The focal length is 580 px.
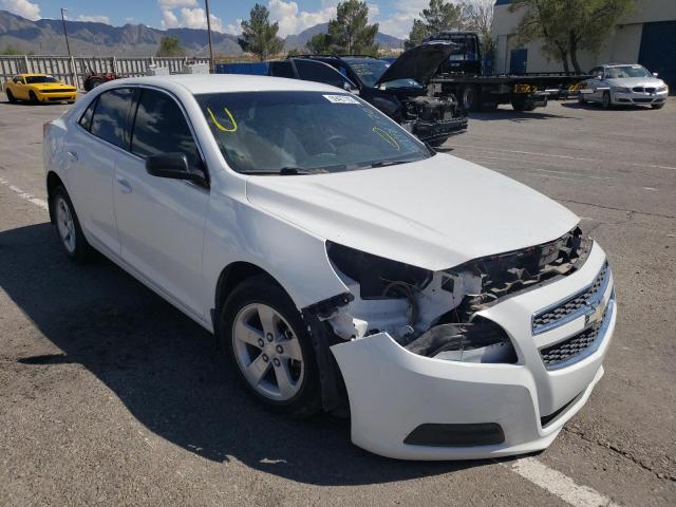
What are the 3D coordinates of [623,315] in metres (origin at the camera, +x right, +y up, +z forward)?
(2.12, -0.46, 4.32)

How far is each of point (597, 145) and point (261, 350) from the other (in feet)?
39.6

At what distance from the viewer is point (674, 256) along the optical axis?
5574 mm

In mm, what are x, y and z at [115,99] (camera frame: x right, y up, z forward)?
(-1732, 1197, 4527)

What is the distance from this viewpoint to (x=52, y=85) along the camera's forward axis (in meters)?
26.6

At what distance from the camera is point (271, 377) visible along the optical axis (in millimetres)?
3123

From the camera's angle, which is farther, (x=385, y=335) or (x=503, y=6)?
(x=503, y=6)

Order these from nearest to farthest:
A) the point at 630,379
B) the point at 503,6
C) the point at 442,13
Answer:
1. the point at 630,379
2. the point at 503,6
3. the point at 442,13

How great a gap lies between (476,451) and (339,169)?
1.79 meters

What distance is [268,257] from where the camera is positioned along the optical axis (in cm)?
279

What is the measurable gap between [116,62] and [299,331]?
43.1m

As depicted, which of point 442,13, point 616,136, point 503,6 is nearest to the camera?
point 616,136

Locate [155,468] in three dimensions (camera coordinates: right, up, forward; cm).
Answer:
(-85, -100, 271)

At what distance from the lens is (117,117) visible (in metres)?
4.38

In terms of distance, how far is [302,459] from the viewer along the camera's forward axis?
2.77 meters

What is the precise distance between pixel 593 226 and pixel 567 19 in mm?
29913

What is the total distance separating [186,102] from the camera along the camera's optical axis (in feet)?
12.0

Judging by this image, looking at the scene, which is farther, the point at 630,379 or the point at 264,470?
the point at 630,379

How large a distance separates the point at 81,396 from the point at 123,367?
37 cm

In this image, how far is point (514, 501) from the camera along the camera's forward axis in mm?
2498

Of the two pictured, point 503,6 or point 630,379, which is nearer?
point 630,379

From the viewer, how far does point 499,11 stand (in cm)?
4141

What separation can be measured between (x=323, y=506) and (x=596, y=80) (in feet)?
75.5
